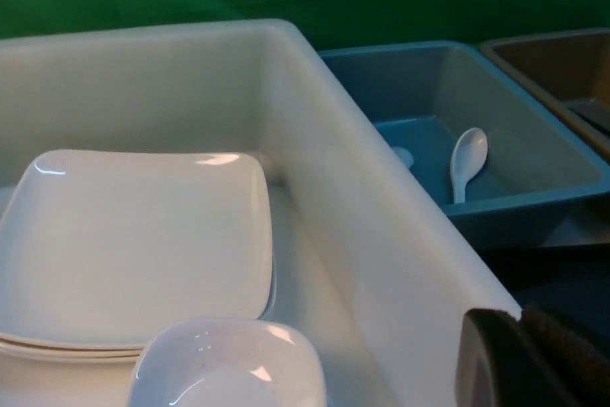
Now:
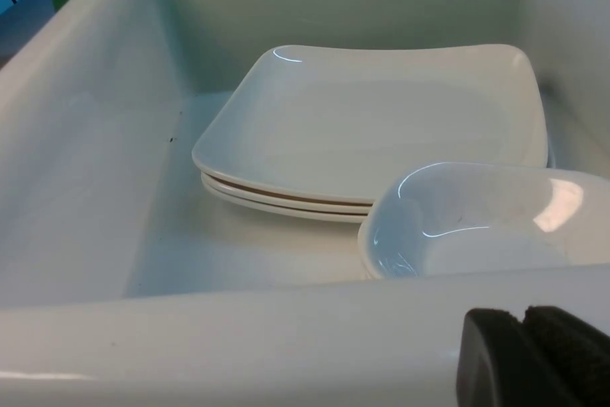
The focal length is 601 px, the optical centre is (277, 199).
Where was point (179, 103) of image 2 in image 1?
out of view
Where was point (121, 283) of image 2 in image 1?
out of view
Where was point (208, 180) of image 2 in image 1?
out of view
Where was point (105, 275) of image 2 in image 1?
out of view
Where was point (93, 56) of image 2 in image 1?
out of view
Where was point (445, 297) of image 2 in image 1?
out of view
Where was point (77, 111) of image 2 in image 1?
out of view
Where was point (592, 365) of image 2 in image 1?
on the gripper
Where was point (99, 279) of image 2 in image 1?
out of view
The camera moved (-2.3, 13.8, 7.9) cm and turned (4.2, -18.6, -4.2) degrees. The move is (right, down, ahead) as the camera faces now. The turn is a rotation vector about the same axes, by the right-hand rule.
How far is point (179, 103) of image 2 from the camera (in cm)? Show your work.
Same point in image 1: out of view, so can't triangulate
Depth by eye ≈ 59.4 cm
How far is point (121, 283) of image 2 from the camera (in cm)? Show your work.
Same point in image 1: out of view, so can't triangulate
Depth by eye ≈ 37.2 cm
